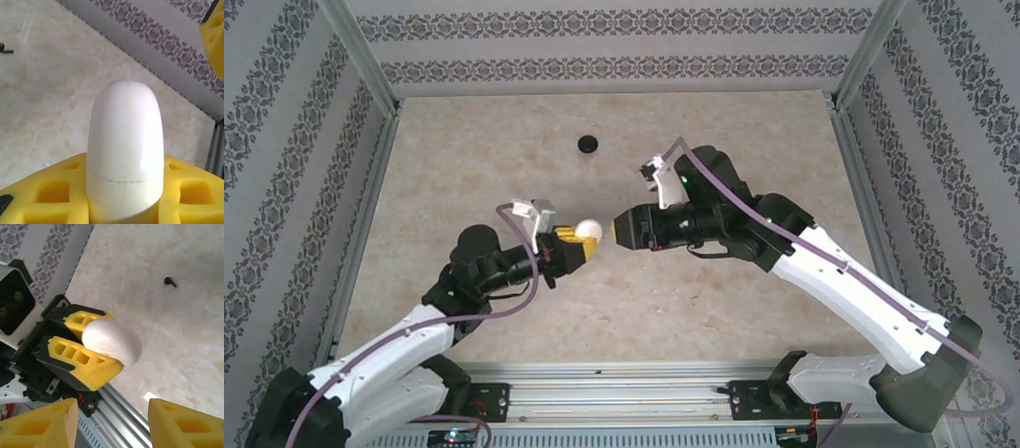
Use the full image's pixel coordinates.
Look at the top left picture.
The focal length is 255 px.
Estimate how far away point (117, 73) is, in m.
0.625
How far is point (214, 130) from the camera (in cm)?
67.5
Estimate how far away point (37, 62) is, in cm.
50.1
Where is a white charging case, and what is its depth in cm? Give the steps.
Location: (125, 145)
Edge pixels: (86, 154), (164, 154)
Apparent span = 164 - 86 = 78 px
Real span ≈ 2.0 cm
Distance = focal length · real span / apparent span = 255 · 2.0 / 78 = 6.5 cm
